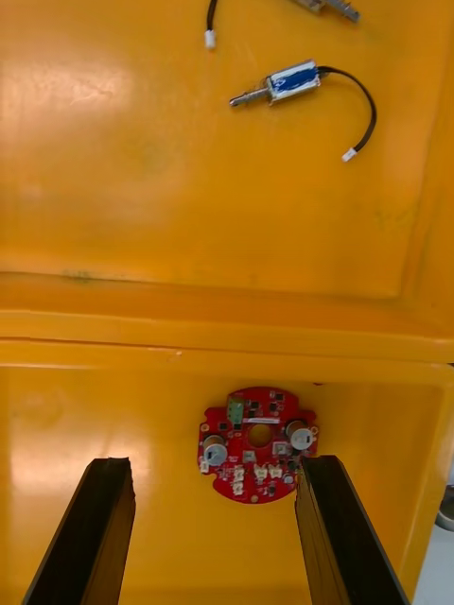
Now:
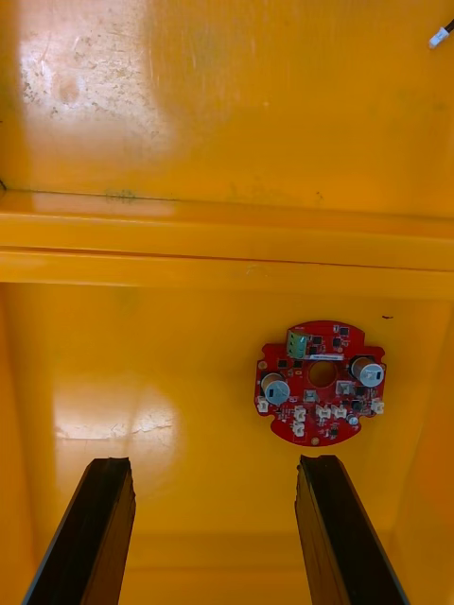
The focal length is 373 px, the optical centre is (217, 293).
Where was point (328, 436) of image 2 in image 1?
[266, 493]
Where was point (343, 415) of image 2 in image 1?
[279, 475]
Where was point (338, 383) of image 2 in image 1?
[274, 444]
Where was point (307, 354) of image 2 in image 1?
[246, 418]
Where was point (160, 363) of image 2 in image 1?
[109, 425]
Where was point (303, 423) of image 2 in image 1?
[241, 482]
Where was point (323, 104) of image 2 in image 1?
[255, 202]
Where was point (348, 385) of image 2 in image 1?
[284, 446]
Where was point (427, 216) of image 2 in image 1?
[349, 296]
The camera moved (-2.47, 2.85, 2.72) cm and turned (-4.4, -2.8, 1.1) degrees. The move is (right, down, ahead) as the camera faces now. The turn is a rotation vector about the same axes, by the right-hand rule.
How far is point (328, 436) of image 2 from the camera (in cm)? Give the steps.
In image 1: (266, 493)
Lens distortion: small
Corrected for the turn = (266, 493) rotated by (4.4, 2.8, -1.1) degrees = (286, 458)
Shift in x = 286 - 328 = -42 px
Pixels from centre = 286 - 217 = 69 px
Depth = (focal length * move right - pixels from centre * move ahead) / shift = (373 * (-2.47) - 69 * 2.72) / (-42) = (-921.31 - 187.68) / (-42) = -1108.99 / (-42) = 26.4 cm
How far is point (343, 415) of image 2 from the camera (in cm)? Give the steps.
In image 1: (279, 475)
Lens distortion: small
Corrected for the turn = (279, 475) rotated by (4.4, 2.8, -1.1) degrees = (299, 441)
Shift in x = 299 - 343 = -44 px
Pixels from centre = 299 - 217 = 82 px
Depth = (focal length * move right - pixels from centre * move ahead) / shift = (373 * (-2.47) - 82 * 2.72) / (-44) = (-921.31 - 223.04) / (-44) = -1144.35 / (-44) = 26.0 cm
